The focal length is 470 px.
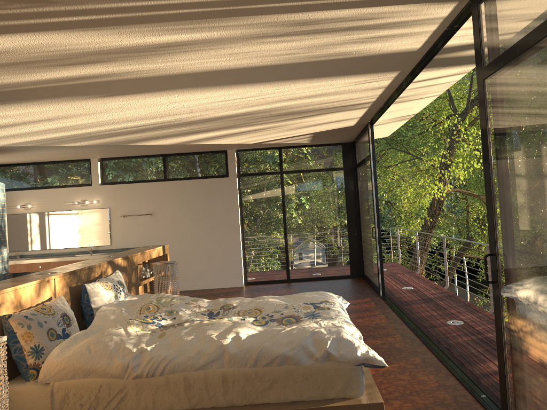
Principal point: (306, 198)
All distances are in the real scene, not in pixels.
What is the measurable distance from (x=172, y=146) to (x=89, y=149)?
0.95 metres

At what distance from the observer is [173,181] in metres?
8.50

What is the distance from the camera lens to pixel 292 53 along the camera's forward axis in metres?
3.01

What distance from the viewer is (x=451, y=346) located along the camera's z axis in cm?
423

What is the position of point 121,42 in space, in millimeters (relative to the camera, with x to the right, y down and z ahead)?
(-893, -749, 2281)

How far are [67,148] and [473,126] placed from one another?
48.5ft

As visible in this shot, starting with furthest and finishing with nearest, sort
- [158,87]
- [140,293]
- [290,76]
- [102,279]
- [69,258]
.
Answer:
[69,258], [140,293], [102,279], [290,76], [158,87]

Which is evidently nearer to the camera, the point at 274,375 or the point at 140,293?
the point at 274,375

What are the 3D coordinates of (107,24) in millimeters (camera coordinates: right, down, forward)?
(-869, -758, 2065)

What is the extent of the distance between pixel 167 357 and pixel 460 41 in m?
3.03

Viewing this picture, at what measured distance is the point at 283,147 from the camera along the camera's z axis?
8.65 metres

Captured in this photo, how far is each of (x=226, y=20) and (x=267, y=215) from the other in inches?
254

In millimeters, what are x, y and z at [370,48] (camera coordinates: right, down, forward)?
(444, -1034, 3273)

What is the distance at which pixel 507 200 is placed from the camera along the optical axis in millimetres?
2462

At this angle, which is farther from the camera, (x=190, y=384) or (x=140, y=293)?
(x=140, y=293)

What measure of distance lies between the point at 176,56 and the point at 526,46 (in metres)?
1.79

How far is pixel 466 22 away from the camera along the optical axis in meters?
3.18

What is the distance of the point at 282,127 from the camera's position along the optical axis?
5.56m

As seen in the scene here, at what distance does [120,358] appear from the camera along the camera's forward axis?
8.63ft

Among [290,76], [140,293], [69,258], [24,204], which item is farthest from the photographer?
[24,204]

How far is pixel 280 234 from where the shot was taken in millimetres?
8617

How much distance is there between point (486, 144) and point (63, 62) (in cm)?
228

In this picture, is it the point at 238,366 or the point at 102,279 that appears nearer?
the point at 238,366
